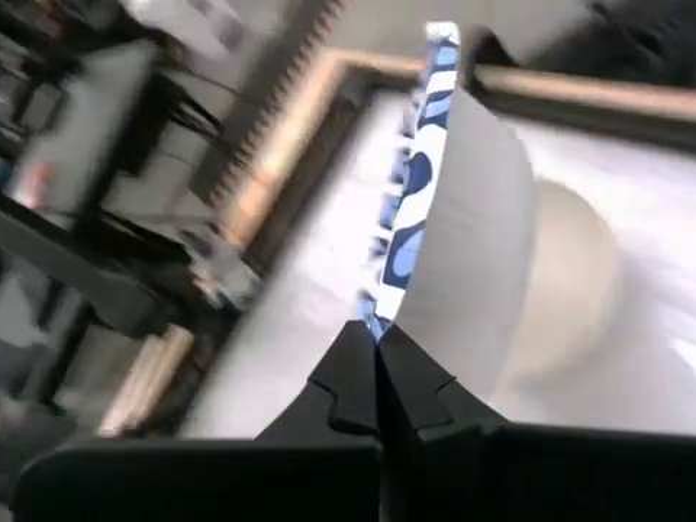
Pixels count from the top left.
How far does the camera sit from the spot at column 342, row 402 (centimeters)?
6.8 centimeters
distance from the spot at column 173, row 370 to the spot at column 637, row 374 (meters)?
0.514 meters
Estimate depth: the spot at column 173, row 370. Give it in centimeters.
60.6 centimeters
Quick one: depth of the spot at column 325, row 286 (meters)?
0.540 meters
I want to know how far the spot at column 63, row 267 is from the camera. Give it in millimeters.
491 millimeters
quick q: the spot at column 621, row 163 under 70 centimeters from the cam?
Yes
